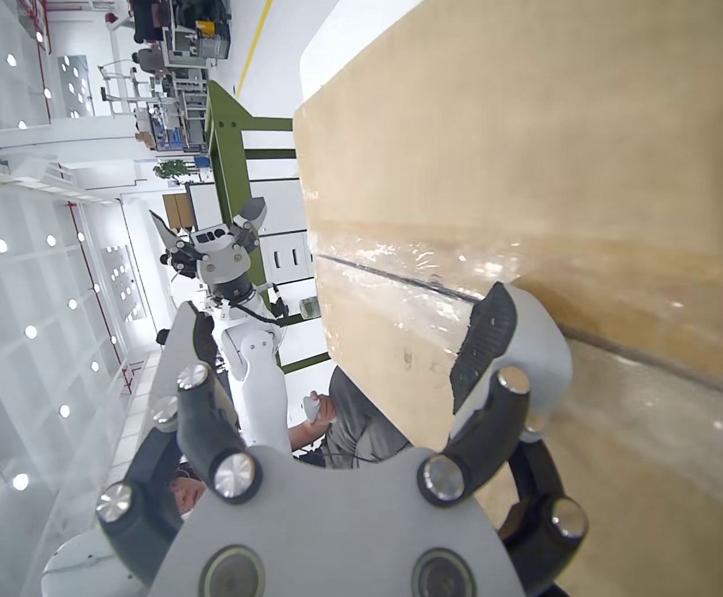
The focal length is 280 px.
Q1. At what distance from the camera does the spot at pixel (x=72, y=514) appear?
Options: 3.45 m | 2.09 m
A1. 3.45 m

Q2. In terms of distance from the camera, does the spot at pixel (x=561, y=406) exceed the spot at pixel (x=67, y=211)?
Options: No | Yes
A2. No

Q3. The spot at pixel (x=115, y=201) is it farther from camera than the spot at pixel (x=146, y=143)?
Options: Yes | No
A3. Yes

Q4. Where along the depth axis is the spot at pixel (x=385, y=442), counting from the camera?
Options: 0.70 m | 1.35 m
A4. 0.70 m

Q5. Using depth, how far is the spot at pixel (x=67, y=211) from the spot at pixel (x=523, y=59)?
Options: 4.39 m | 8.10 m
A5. 8.10 m

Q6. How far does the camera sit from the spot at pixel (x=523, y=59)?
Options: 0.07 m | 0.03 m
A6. 0.07 m

